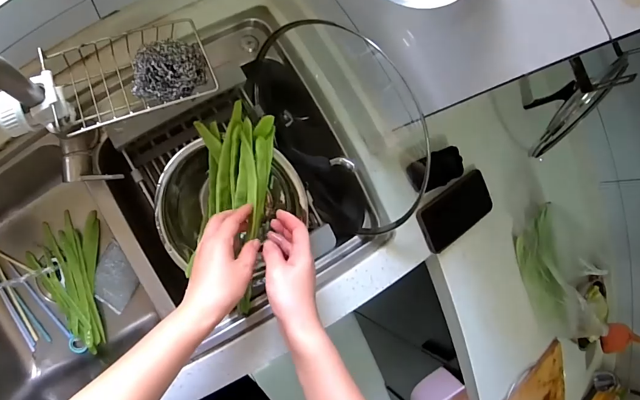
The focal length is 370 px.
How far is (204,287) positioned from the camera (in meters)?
0.349

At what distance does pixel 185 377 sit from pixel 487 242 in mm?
550

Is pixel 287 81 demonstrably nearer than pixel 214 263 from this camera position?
No

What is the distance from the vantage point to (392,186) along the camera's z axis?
574 mm

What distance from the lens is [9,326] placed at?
515mm

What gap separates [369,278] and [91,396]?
41.3 centimetres

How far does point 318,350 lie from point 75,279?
0.508 metres

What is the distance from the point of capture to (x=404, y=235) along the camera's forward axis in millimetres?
570

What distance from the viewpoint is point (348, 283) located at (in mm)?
542

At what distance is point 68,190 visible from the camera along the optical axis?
59.4 centimetres

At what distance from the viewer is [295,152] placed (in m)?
0.499

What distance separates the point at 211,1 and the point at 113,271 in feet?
1.656

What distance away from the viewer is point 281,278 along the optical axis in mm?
382

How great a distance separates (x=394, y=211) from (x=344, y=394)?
1.006 ft

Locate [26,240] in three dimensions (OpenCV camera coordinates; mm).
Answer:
(-563, 72, 559)

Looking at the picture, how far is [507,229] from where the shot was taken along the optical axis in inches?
25.48

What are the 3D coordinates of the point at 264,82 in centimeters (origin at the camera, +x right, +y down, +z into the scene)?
(-8.0, -18.5, 56.3)

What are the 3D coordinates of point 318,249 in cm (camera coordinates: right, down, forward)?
(-0.1, 7.5, 57.3)

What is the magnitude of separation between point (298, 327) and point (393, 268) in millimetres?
250
